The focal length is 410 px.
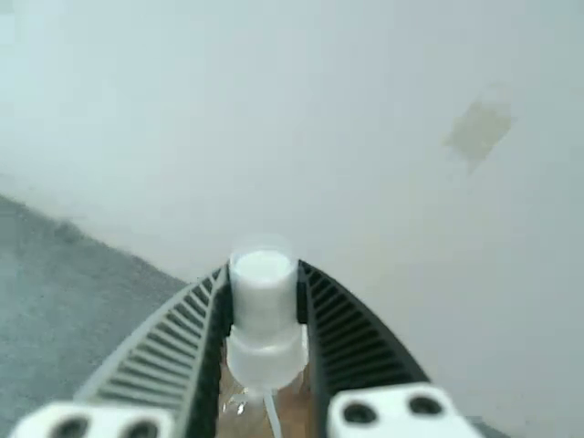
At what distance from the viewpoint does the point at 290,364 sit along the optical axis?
0.455 ft

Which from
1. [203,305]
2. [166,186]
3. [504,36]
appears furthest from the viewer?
[166,186]

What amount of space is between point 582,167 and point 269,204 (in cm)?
36.0

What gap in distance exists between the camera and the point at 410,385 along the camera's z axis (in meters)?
0.080

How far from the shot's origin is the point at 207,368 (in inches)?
3.58

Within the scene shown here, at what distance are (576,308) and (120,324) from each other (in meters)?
0.555

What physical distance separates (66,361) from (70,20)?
37.8 cm

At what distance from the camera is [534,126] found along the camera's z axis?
1.434ft

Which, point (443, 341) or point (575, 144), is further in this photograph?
point (443, 341)

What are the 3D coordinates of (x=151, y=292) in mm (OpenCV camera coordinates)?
(-162, 80, 475)

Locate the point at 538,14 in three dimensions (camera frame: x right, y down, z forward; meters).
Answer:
(0.230, -0.194, 0.382)

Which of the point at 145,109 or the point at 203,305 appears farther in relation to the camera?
the point at 145,109

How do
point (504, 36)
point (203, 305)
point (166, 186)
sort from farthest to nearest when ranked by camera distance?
point (166, 186), point (504, 36), point (203, 305)

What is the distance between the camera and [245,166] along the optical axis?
526mm

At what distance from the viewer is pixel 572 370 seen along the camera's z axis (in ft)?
1.930

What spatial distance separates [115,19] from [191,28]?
0.092m

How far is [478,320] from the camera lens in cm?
57.9

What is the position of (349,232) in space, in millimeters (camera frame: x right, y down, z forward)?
(77, 12, 554)

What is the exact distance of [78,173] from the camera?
558 millimetres

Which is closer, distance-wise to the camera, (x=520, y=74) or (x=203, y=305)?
(x=203, y=305)

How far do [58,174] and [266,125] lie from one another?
0.294 m

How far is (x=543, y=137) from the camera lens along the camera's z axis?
1.441 feet

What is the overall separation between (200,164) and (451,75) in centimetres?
31.2
